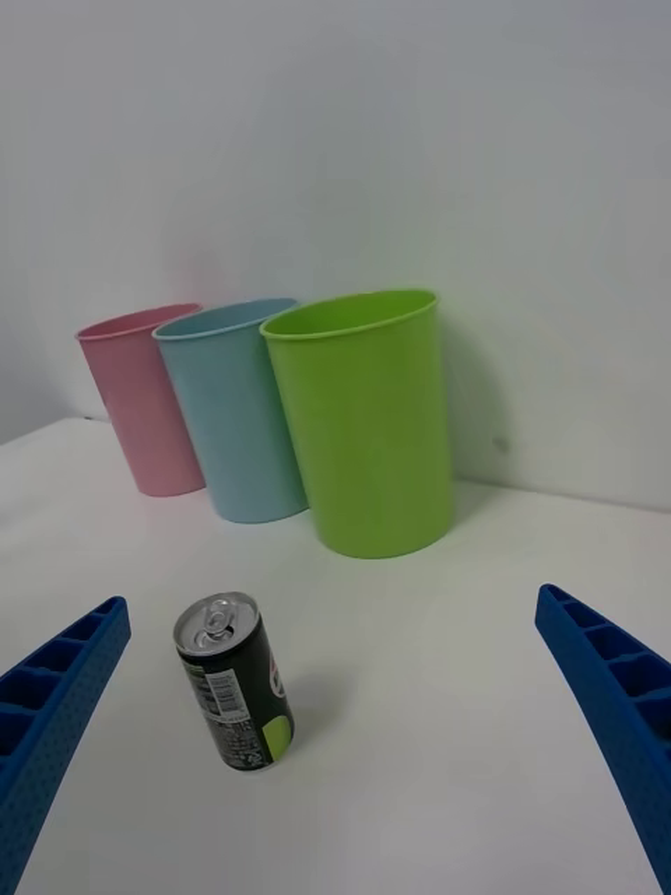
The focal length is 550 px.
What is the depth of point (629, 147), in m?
0.407
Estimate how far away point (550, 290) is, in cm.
48.5
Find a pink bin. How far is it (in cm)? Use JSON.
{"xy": [125, 361], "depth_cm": 64.6}
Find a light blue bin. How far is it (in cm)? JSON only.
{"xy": [222, 378], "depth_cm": 54.8}
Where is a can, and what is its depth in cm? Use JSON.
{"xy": [227, 653], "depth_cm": 30.9}
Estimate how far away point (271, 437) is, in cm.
58.1
